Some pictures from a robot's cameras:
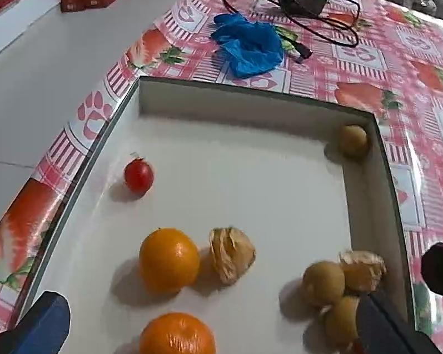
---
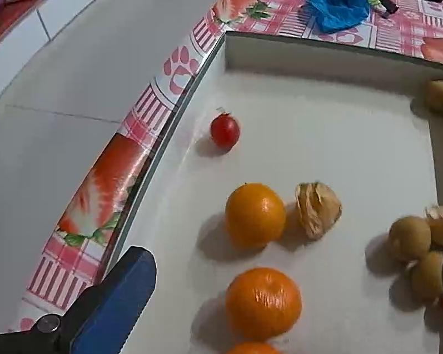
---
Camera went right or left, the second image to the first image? Right.
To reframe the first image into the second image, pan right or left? Left.
